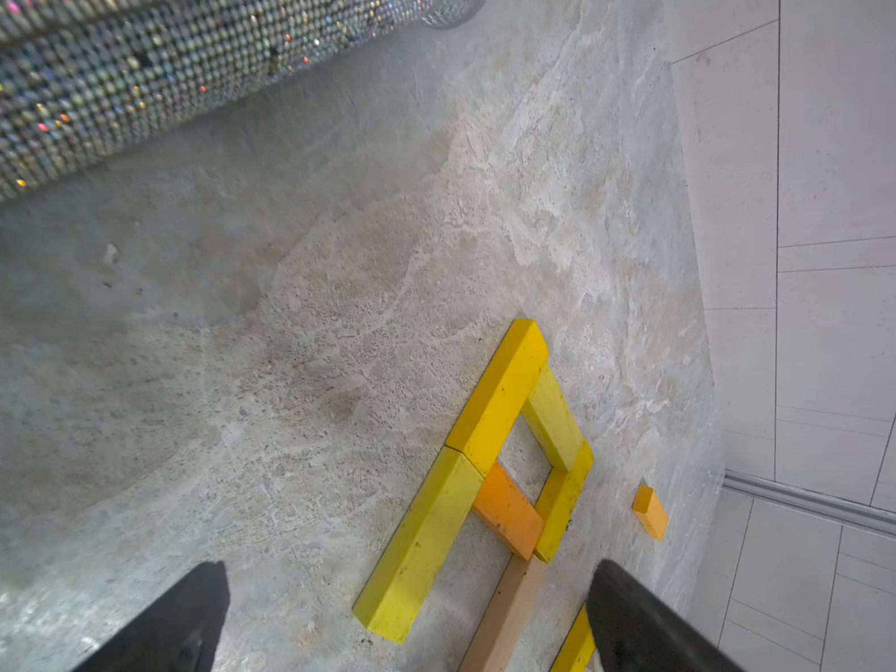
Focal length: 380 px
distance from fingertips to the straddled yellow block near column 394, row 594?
Around 3.8 inches

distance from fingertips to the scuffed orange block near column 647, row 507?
Around 16.5 inches

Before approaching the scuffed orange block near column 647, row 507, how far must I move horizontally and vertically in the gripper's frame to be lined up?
10.2 inches right, 9.1 inches down

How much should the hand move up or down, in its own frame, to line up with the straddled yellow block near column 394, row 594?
3.3 inches down

